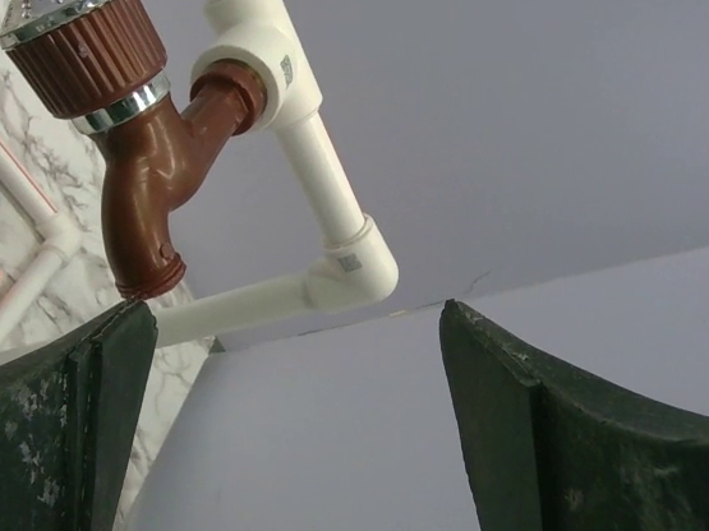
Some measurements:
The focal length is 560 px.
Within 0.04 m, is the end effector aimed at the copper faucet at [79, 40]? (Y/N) N
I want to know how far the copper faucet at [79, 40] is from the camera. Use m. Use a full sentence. Along the camera's viewing axis, the copper faucet at [79, 40] is 0.134 m out.
